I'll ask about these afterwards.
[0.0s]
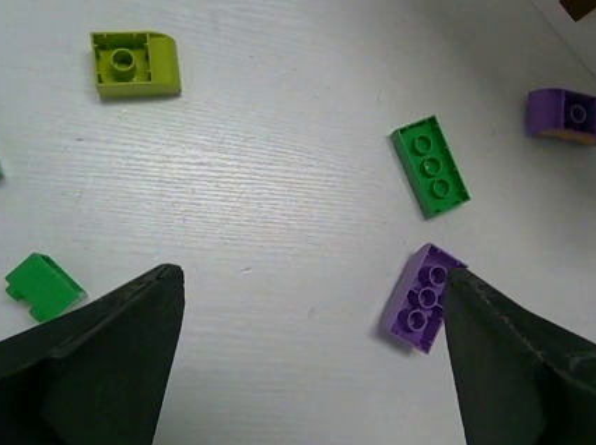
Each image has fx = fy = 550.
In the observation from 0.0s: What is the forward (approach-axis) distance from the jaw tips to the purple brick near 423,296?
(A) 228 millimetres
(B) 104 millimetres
(B) 104 millimetres
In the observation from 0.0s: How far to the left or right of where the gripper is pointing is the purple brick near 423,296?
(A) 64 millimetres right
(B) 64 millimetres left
(A) 64 millimetres right
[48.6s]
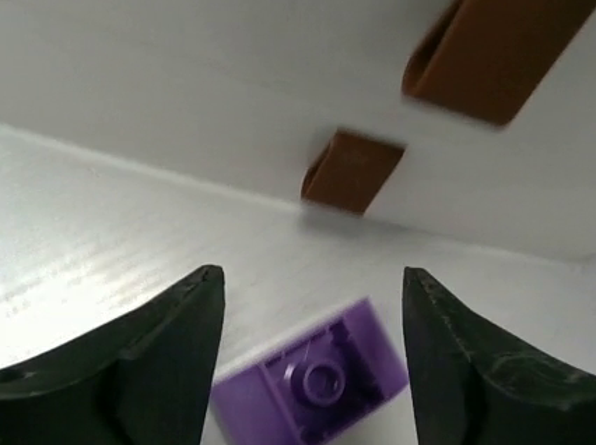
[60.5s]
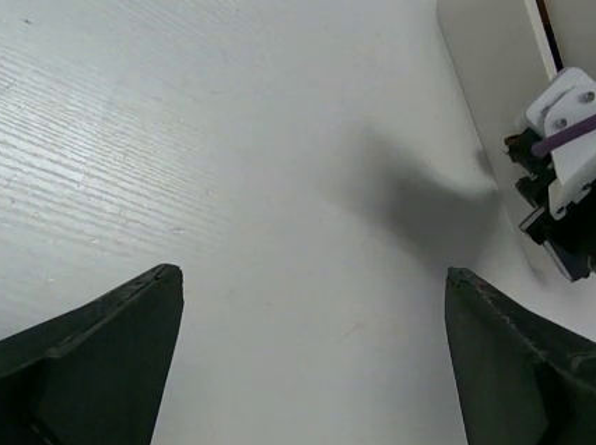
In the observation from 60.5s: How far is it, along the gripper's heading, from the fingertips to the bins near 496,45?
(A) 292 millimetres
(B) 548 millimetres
(A) 292 millimetres
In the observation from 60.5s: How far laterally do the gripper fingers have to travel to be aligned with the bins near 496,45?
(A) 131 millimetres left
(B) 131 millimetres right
(B) 131 millimetres right
